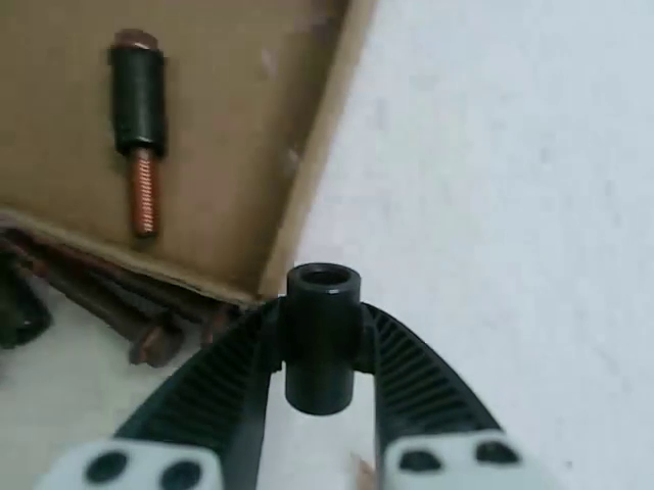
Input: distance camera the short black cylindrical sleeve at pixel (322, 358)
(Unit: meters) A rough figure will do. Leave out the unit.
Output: 0.12
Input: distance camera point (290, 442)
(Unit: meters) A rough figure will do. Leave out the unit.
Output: 0.16
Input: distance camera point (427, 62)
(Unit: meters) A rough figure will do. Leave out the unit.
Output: 0.19
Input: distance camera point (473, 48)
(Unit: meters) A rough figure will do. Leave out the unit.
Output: 0.20
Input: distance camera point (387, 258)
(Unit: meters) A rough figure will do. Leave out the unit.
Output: 0.18
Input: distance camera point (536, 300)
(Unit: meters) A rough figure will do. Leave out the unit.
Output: 0.18
